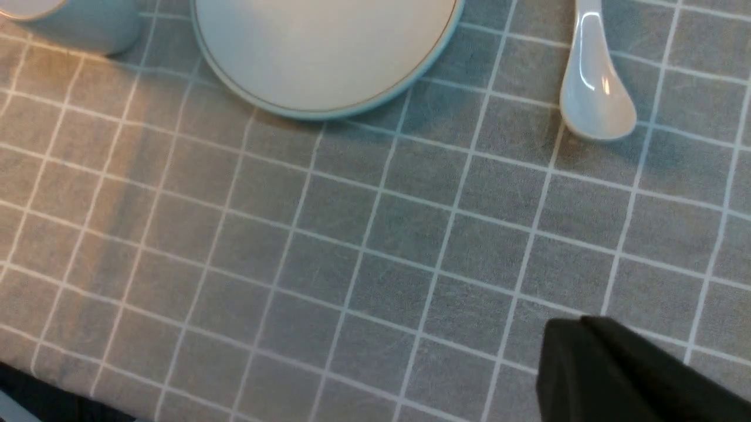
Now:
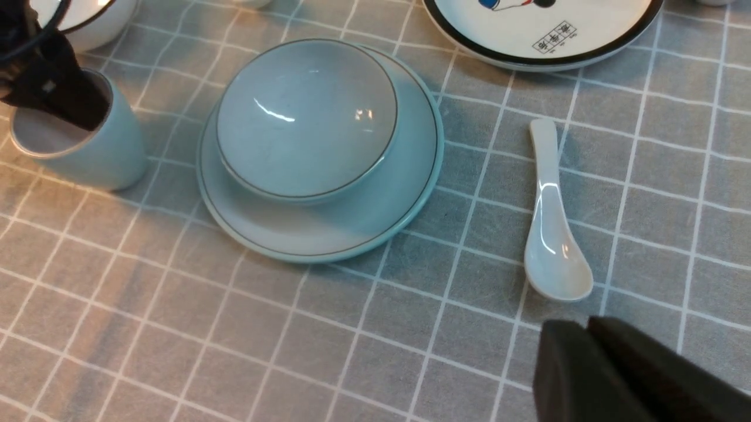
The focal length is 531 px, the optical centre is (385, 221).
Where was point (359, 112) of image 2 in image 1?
out of view
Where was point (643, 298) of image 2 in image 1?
[691, 136]
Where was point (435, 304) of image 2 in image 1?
[461, 157]
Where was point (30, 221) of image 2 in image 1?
[28, 93]
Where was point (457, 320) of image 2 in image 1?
[485, 172]
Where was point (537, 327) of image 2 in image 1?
[572, 174]
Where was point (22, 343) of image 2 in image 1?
[42, 219]
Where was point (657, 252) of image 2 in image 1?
[710, 83]
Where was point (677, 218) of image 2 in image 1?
[735, 43]
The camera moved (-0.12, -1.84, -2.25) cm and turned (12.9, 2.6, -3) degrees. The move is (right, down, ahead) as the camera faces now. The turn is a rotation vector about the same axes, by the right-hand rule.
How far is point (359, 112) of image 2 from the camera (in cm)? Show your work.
Match in image 1: out of view, so can't triangulate
Estimated depth ≈ 36.0 cm
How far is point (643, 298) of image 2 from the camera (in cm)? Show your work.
Match in image 1: (691, 136)
Lens distortion: small
With the camera's turn undone = (691, 136) rotated by (-12.9, -2.6, 3) degrees = (658, 272)
Shift in y = 272 - 298 = -26 px
Pixels from centre = 272 - 221 = 51 px
Depth = (focal length × move down - pixels from centre × move ahead) / shift = (531 × (-1.84) - 51 × (-2.25)) / (-26) = (-977.04 - (-114.75)) / (-26) = -862.29 / (-26) = 33.2 cm
